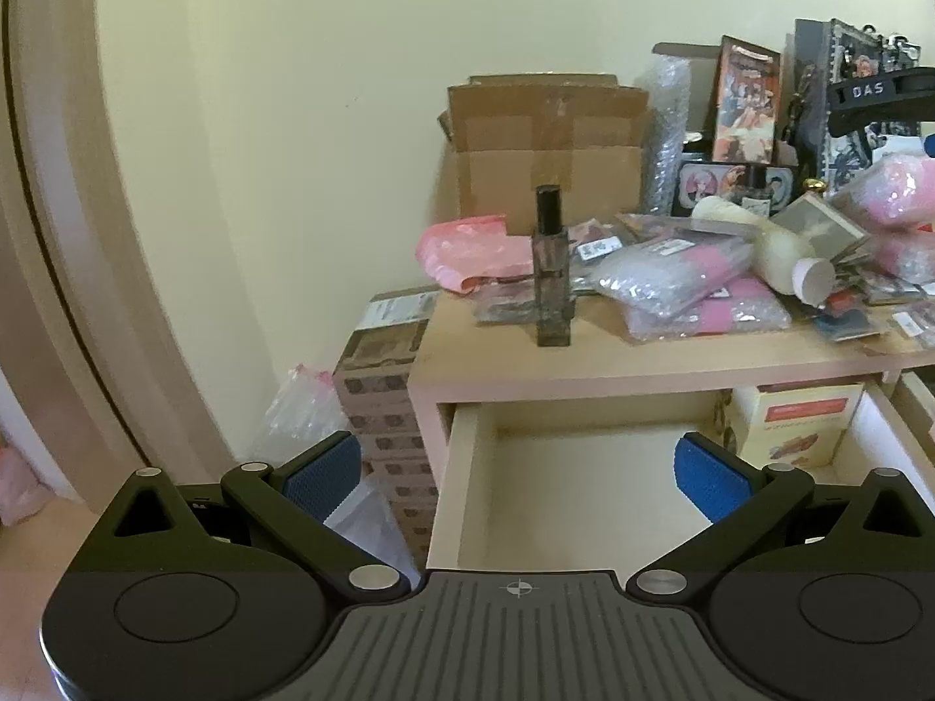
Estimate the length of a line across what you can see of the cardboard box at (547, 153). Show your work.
Real size ≈ 19.1 cm
Edge pixels: (453, 157), (640, 151)
Size in the image = sqrt((640 - 453)^2 + (157 - 151)^2) = 187 px
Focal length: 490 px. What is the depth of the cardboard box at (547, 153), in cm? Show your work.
Distance from the camera = focal length * real size / size in the image = 490 * 19.1 / 187 = 50.0 cm
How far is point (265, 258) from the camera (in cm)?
70.2
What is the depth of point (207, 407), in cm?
60.2
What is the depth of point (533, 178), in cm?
48.9
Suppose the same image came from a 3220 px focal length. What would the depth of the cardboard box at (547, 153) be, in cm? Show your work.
Distance from the camera = focal length * real size / size in the image = 3220 * 19.1 / 187 = 328.9 cm
